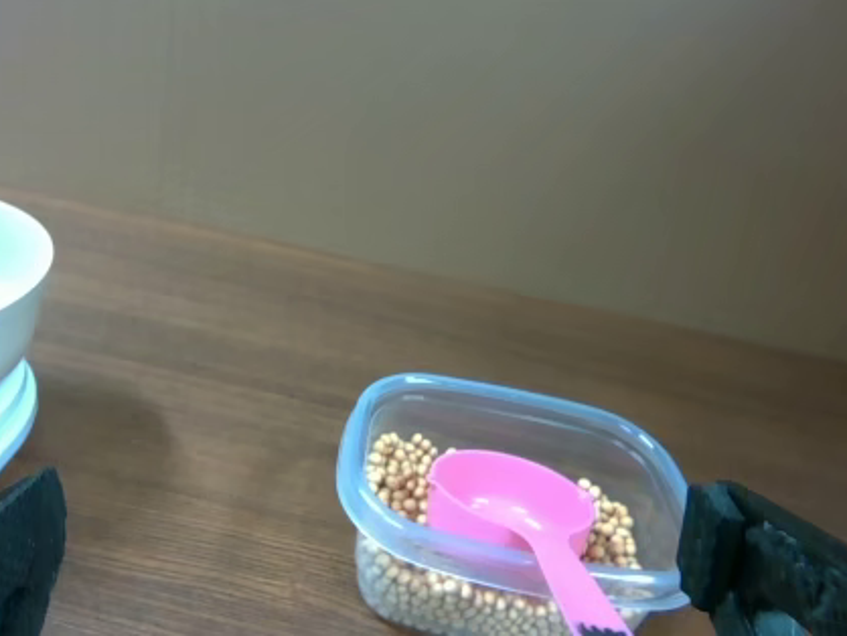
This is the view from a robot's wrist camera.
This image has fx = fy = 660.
Seen from the hand camera, aiming at the container located at column 452, row 586 calls for a shift down.
To line the gripper up with the pink scoop, it needs to move 5.6 cm right.
The lateral offset of the container located at column 452, row 586 from the gripper fingertips is 2.7 cm right.
Moving straight along its axis, the tool tip reaches the level of the container located at column 452, row 586 after 11.6 cm.
